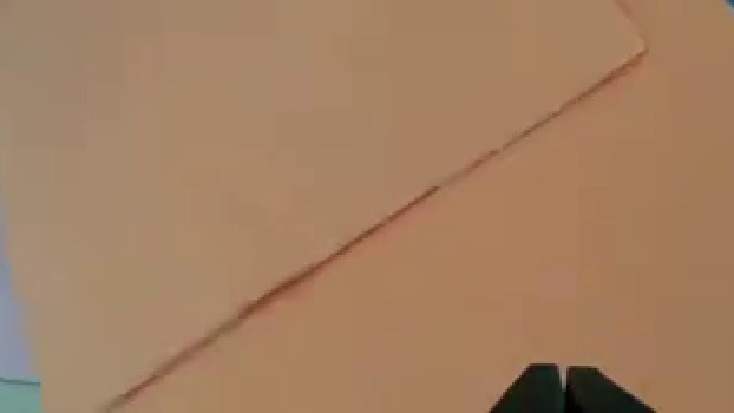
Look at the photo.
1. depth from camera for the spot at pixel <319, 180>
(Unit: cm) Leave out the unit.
25
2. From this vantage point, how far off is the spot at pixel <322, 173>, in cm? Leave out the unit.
25
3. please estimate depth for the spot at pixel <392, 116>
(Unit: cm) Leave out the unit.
25
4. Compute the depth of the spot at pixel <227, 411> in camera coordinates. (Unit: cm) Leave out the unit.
24
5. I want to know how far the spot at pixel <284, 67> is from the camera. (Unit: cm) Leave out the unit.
29
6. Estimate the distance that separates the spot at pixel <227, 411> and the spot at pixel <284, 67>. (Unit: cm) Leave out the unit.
12
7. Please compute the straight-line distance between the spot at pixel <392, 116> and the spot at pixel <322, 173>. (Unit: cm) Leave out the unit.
3
